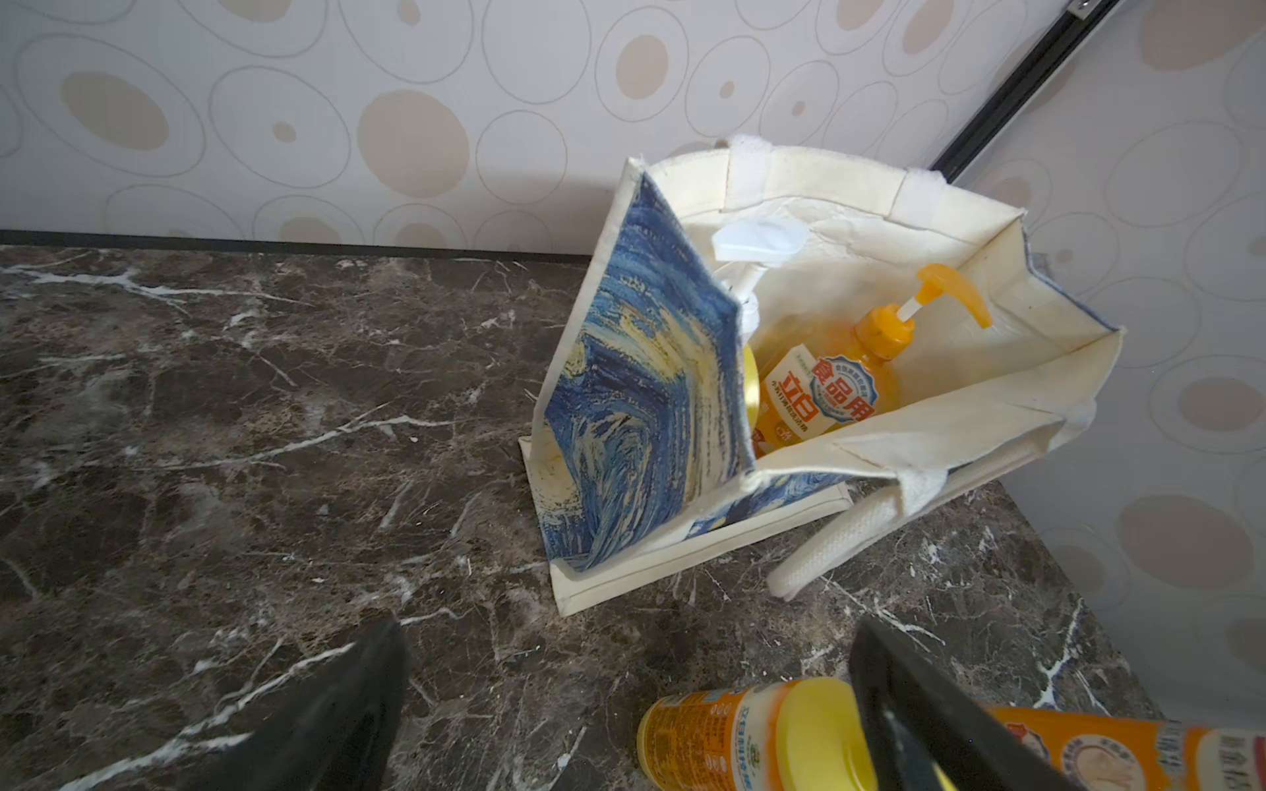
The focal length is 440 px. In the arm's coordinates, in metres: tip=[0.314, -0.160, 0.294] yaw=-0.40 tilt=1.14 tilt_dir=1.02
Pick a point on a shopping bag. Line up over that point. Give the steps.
Shopping bag: at (643, 383)
Spot straight below the gripper: (500, 721)
Offset right in the image ≈ 0.035 m
Offset up in the image ≈ 0.135 m
Image right, in the arm's axes = (cos(yaw), sin(yaw)) = (cos(-0.40), sin(-0.40)) = (0.921, -0.389)
Image up, in the arm's axes = (-sin(yaw), cos(yaw)) = (0.389, 0.921)
Move = offset right × image right + offset up × image up = 0.035 × (0.921, -0.389) + 0.135 × (0.389, 0.921) = (0.085, 0.111) m
Goal = tip + move = (0.314, -0.160) + (0.085, 0.111) = (0.399, -0.049) m
Distance to move = √(0.085² + 0.111²) = 0.140 m
Already lined up (within 0.02 m)? 0.140 ≥ 0.02, so no
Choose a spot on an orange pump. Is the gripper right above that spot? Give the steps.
Orange pump: at (830, 390)
Spot straight below the gripper: (500, 721)
Offset right in the image ≈ 0.199 m
Offset up in the image ≈ 0.190 m
Image right, in the arm's axes = (cos(yaw), sin(yaw)) = (cos(-0.40), sin(-0.40)) = (0.921, -0.389)
Image up, in the arm's axes = (-sin(yaw), cos(yaw)) = (0.389, 0.921)
Move = offset right × image right + offset up × image up = 0.199 × (0.921, -0.389) + 0.190 × (0.389, 0.921) = (0.257, 0.098) m
Goal = tip + move = (0.314, -0.160) + (0.257, 0.098) = (0.571, -0.062) m
Distance to move = √(0.257² + 0.098²) = 0.275 m
Lined up (within 0.02 m)? 0.275 ≥ 0.02, so no
